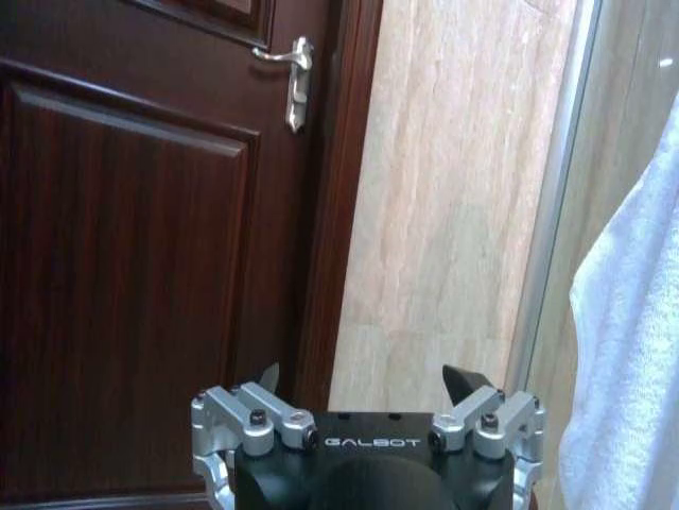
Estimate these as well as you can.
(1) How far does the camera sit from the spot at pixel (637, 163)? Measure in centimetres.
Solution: 94.6 cm
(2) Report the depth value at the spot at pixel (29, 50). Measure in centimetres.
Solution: 56.8 cm
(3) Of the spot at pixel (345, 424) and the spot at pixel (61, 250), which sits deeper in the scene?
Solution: the spot at pixel (61, 250)
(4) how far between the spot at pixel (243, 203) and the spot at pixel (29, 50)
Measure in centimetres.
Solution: 38.4 cm
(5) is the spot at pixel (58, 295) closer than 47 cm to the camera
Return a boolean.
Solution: false
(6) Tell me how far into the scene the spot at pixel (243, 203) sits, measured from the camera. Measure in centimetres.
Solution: 70.8 cm
